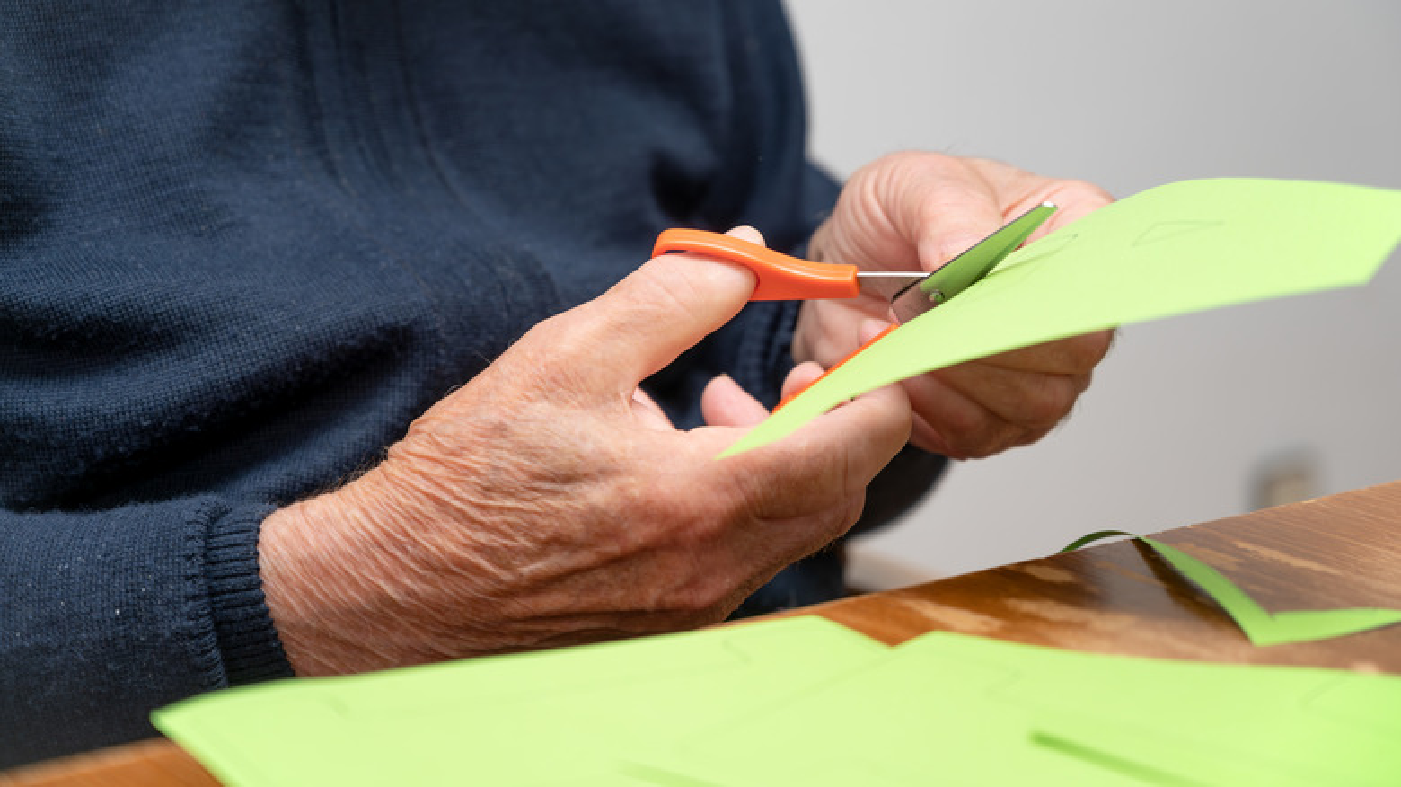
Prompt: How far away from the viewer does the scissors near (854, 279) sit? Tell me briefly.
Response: Approximately 0.412m.

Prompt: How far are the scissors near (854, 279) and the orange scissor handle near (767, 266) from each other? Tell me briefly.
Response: I'd say 0.032m.

